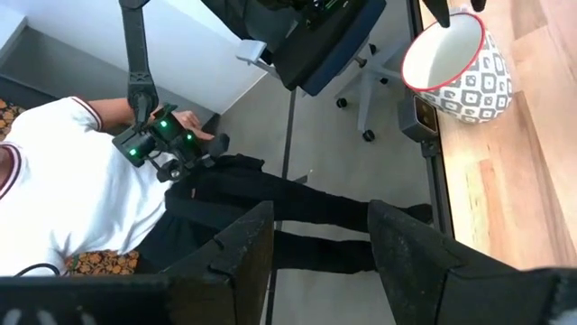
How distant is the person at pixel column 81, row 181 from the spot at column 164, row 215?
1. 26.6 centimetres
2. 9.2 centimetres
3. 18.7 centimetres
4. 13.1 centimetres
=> 3
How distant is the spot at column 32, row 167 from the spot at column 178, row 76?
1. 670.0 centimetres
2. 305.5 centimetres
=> 2
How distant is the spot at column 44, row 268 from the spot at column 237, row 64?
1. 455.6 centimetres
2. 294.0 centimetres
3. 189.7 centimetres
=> 2
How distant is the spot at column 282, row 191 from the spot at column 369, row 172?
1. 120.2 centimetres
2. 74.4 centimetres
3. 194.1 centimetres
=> 2
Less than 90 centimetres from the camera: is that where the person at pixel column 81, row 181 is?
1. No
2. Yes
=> 2
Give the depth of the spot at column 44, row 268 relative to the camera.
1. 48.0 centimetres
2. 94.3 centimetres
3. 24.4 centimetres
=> 1
